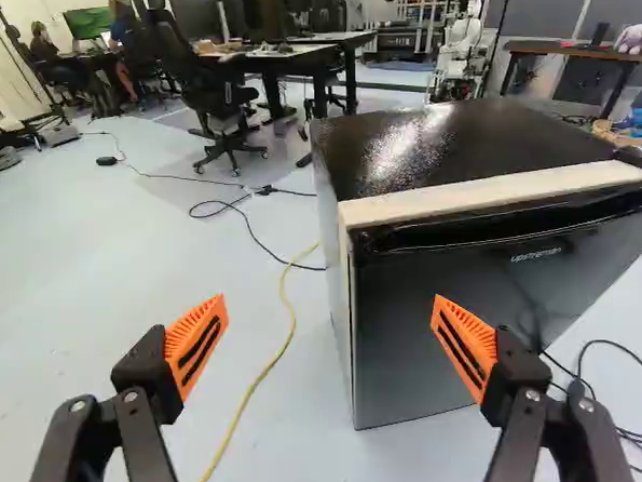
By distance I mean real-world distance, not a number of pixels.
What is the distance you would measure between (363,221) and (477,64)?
10.149ft

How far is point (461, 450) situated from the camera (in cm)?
71.2

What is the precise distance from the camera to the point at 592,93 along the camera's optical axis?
2201 mm

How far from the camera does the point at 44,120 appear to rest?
3.776m

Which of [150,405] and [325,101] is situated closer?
[150,405]

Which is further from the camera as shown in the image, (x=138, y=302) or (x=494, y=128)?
(x=138, y=302)

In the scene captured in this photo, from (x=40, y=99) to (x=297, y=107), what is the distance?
4.531 meters

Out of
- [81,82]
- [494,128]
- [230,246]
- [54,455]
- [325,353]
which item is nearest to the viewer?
[54,455]

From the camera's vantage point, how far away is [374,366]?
0.479m

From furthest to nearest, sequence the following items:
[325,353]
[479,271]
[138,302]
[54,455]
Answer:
[138,302] > [325,353] > [479,271] > [54,455]

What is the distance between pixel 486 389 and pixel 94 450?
16.8 centimetres

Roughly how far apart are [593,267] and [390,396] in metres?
0.471

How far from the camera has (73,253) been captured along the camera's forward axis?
1613 mm

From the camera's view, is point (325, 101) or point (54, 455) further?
point (325, 101)

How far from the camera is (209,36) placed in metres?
1.952

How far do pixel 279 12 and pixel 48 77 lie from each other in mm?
4886

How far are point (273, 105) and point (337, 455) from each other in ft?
11.158

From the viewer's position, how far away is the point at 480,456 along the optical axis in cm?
69.7

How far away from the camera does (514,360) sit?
0.365 ft

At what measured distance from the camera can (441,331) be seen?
0.165 meters

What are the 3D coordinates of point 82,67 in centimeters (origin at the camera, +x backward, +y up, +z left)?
(-431.8, 285.8, 393.3)

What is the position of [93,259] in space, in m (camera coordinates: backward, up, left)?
(-1.543, -0.112, 1.332)

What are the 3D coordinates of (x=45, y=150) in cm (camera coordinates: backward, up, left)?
(-327.8, 112.7, 344.1)
